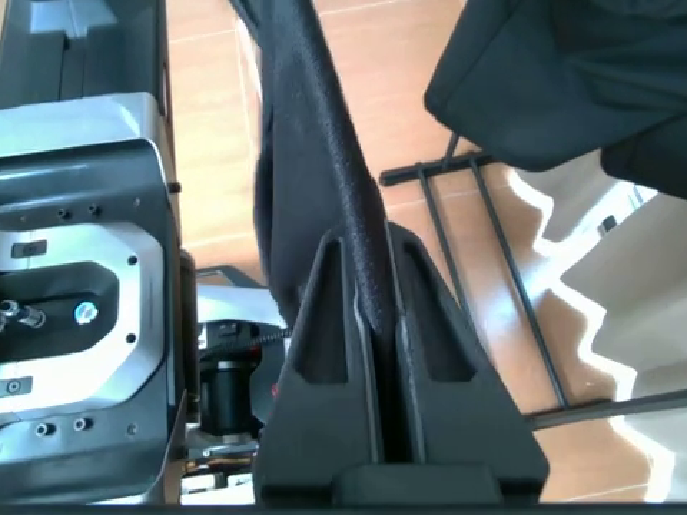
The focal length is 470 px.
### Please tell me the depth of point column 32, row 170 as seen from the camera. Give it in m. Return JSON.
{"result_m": 0.386}

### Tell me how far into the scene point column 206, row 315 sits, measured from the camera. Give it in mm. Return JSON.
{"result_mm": 1059}

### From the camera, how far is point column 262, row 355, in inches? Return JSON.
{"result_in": 42.9}

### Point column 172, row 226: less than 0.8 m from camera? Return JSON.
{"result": true}

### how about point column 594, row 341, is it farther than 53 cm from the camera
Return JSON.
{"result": true}

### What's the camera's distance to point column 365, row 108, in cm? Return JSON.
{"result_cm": 142.3}

